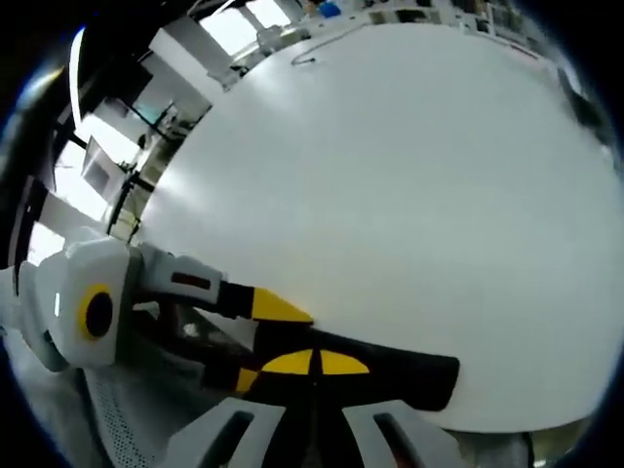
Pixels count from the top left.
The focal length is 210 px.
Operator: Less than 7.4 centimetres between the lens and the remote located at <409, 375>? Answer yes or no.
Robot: No.
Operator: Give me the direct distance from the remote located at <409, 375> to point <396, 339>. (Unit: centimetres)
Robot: 2.9
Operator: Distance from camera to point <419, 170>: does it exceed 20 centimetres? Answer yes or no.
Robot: No.
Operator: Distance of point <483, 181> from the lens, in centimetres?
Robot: 12.3
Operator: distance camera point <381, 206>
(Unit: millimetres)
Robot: 158
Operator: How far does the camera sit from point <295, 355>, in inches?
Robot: 3.9
